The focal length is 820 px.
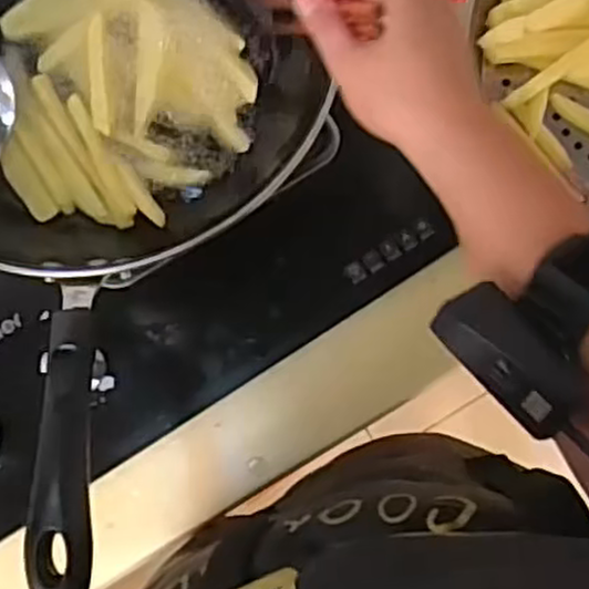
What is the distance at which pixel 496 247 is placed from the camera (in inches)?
15.04

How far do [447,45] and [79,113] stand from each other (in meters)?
0.313

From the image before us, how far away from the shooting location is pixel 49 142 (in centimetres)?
61.3

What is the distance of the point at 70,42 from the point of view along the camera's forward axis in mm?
630

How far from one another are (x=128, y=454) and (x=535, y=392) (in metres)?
0.384

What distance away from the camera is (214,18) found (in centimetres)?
62.1

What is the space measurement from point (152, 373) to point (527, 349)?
367mm

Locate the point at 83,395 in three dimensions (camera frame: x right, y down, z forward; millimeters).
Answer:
(-117, 57, 471)

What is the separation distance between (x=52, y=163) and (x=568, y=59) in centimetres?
39.1

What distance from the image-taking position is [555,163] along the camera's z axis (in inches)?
24.42

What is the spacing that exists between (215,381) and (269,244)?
0.379 ft

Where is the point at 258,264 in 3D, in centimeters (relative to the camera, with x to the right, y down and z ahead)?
(-2.7, -2.4, 65.0)

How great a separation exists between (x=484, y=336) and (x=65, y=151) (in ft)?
1.245

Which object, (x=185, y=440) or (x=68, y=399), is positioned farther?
(x=185, y=440)

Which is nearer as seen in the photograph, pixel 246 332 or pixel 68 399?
pixel 68 399

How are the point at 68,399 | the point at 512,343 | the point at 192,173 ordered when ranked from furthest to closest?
the point at 192,173
the point at 68,399
the point at 512,343

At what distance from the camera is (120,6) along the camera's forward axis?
62.6cm

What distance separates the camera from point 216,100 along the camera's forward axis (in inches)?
24.03

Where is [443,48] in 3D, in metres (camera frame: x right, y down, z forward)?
(0.075, -0.124, 0.406)

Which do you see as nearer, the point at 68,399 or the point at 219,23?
the point at 68,399

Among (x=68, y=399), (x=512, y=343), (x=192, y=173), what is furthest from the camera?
(x=192, y=173)

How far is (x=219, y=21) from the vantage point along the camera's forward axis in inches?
24.44

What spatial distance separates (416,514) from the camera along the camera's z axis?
0.397 meters
